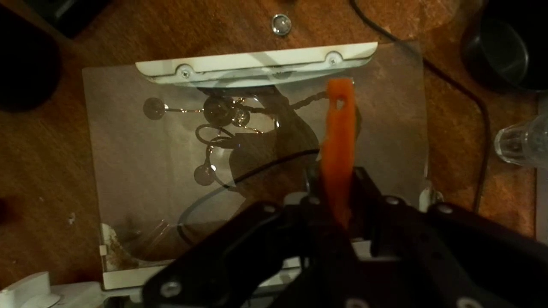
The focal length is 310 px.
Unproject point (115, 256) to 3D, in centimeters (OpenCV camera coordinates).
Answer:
(-12.8, 8.1, 25.1)

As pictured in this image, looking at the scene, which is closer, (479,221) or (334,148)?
(479,221)

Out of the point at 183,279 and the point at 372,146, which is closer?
the point at 183,279

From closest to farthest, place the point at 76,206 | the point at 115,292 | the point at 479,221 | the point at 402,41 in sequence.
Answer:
the point at 479,221, the point at 115,292, the point at 76,206, the point at 402,41

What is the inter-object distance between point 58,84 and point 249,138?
0.574 ft

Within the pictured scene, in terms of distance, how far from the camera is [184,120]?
0.28 m

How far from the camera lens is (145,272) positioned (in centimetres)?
25.3

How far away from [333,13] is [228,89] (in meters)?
0.12

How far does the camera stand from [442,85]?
0.30 meters

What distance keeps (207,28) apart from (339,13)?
125mm

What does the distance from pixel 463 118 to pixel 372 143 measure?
9.4cm

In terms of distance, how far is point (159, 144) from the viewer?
279 mm

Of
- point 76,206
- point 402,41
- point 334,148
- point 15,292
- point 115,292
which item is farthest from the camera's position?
point 402,41

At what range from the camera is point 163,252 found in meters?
0.28

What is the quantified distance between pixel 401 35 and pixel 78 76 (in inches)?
11.82

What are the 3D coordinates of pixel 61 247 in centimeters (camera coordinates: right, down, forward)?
(-18.7, 8.1, 27.4)

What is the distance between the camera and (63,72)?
10.99 inches

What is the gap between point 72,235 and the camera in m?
0.28

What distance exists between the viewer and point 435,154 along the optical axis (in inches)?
11.85

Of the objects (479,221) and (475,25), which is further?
(475,25)

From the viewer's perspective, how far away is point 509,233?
106mm

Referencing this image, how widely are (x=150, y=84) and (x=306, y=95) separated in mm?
135

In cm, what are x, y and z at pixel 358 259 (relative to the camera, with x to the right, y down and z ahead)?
(2.4, 3.1, 9.2)
